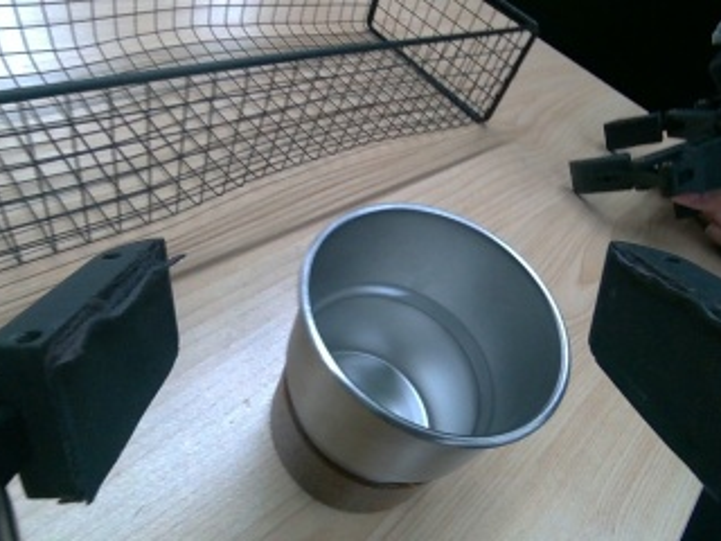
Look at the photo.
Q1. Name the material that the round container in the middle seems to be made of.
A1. shiny metal, likely stainless steel

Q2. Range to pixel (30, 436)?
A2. The camera sees pixel (30, 436) at a depth of 6.3 cm.

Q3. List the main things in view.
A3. A silver cup, a black wire basket, a wood-grain tabletop, dark gripper fingers and another black gripper-like device at the right.

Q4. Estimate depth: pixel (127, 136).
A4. Looking through the camera, pixel (127, 136) is about 26.1 cm away.

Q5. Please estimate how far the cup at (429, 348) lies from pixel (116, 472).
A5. Pixel (116, 472) lies at a distance from the cup at (429, 348) of about 12.1 cm.

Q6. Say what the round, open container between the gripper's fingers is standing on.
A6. a light wood-grain surface

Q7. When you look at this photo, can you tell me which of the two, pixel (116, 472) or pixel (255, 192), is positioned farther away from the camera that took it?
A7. When pixel (116, 472) and pixel (255, 192) are compared by camera distance, the farther is pixel (255, 192).

